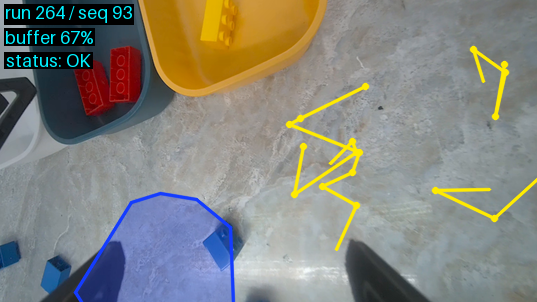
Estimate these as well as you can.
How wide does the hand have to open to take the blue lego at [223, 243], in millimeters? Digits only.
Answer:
35
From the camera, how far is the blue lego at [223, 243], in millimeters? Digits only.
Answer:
235
